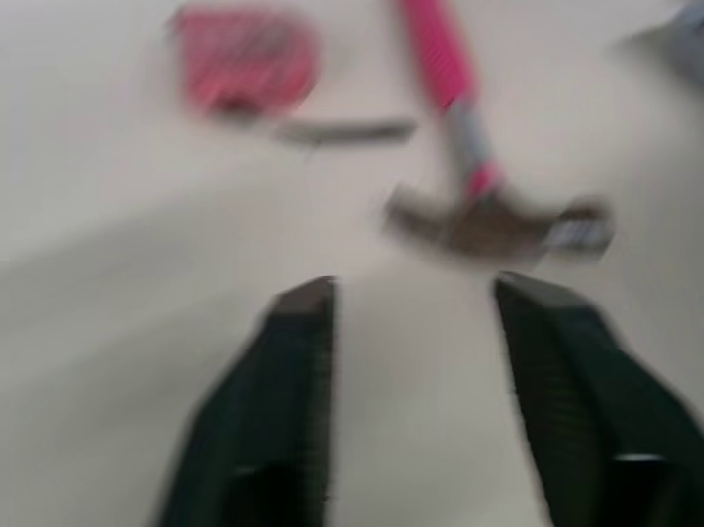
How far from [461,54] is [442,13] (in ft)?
0.098

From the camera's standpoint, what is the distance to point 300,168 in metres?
0.199

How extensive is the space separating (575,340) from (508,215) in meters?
0.116

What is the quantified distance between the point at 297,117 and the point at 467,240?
3.42 inches

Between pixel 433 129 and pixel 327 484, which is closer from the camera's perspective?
pixel 327 484

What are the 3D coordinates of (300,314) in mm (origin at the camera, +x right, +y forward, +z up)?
(-7, 80, -7)

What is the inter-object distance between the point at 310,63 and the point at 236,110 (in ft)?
0.115

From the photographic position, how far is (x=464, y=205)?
0.604 feet

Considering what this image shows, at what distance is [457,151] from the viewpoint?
0.673 ft

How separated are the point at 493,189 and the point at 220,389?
145mm

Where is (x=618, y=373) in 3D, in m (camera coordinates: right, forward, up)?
(0.032, 0.066, -0.013)

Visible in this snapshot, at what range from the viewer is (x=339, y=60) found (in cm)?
23.9

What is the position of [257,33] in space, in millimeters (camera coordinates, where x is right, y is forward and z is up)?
(-37, 210, 89)

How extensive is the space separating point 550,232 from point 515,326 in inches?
4.07

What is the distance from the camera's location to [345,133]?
0.208m

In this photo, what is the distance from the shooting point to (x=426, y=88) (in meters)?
0.225

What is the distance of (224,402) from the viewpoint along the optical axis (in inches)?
2.67

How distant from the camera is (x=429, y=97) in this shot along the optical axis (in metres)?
0.224

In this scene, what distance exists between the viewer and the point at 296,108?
0.217 meters
